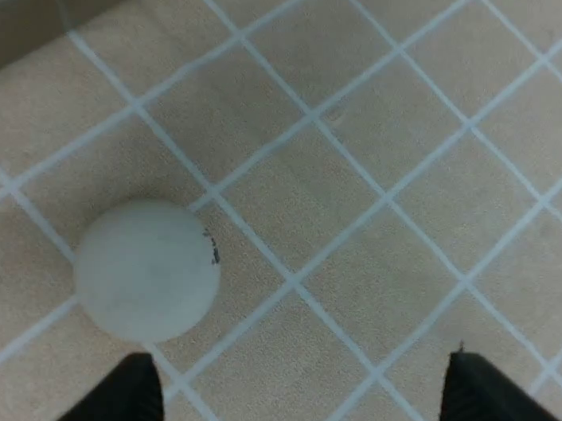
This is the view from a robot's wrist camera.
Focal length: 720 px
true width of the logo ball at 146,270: 4 cm
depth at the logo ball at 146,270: 18 cm
